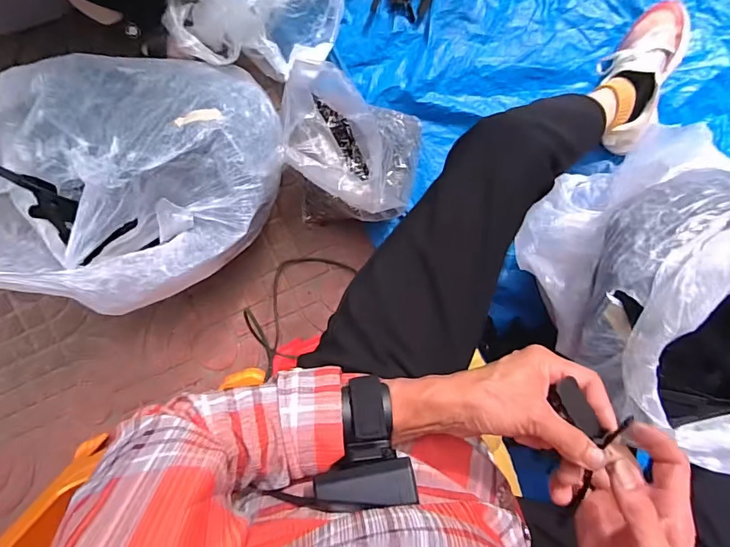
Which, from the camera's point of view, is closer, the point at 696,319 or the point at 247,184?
the point at 696,319

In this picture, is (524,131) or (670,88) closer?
(524,131)

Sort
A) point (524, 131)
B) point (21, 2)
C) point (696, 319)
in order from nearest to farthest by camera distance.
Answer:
point (696, 319) < point (524, 131) < point (21, 2)

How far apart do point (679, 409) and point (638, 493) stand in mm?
293

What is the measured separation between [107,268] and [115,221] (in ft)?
0.24

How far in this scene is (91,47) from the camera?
2.527 feet

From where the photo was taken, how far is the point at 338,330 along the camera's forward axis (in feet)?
1.53

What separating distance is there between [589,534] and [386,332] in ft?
0.75

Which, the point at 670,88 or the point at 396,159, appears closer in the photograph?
the point at 396,159

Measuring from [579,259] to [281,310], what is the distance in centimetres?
48.7

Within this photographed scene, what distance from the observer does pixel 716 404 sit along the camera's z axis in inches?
19.91

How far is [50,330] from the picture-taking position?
0.81m

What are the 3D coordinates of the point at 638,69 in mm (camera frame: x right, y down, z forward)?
(413, -308, 669)

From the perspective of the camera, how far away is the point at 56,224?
60.5cm

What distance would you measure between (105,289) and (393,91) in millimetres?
540

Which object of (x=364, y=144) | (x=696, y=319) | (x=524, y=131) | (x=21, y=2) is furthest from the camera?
(x=21, y=2)

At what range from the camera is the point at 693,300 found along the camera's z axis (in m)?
0.40

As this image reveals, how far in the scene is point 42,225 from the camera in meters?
0.61

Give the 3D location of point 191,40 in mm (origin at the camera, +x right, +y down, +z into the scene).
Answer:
(-263, -353, 673)

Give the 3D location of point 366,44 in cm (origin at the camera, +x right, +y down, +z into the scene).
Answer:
(0.3, -38.6, 75.0)

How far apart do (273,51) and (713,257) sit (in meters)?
0.62

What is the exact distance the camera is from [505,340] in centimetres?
79.1

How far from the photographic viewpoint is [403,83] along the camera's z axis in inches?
29.49
